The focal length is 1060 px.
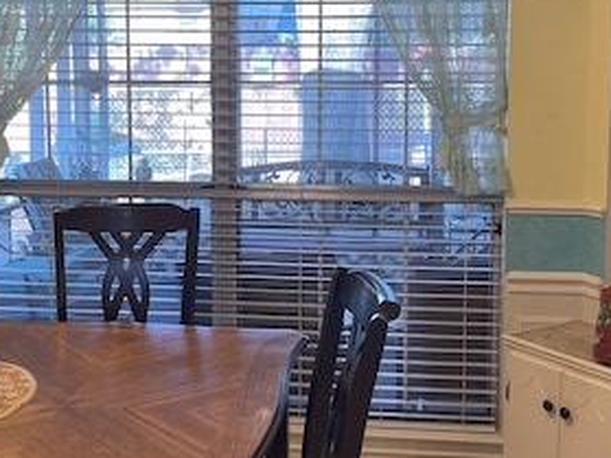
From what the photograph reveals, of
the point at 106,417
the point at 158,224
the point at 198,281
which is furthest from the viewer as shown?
the point at 198,281

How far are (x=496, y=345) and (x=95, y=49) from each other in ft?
5.66

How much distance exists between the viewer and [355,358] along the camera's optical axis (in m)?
2.29

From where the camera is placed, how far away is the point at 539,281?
3.57 meters

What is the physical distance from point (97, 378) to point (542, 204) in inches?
66.1

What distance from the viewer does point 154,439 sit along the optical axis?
2160 millimetres

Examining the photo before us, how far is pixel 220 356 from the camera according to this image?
8.83ft

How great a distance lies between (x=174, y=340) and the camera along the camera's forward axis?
2.83 metres

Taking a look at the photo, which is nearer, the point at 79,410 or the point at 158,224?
the point at 79,410

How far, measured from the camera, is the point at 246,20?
11.7 feet

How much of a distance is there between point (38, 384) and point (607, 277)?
191cm

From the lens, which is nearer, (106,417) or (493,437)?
(106,417)

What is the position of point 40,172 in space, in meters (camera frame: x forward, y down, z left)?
(3.74, -0.20, 0.95)

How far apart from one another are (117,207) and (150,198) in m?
0.51

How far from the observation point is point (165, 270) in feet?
12.5

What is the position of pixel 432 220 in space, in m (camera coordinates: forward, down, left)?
(3.67, -0.03, -0.43)

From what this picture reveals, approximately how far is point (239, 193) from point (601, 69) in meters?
1.26

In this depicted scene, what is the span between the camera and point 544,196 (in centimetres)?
353

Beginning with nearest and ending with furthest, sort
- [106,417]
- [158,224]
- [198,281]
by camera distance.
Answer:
1. [106,417]
2. [158,224]
3. [198,281]

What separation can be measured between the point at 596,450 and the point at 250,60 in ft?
5.41

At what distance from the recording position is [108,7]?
3592 millimetres

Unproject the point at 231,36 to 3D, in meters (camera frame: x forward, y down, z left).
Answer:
(3.59, -0.66, 0.26)

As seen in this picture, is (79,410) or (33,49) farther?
(33,49)
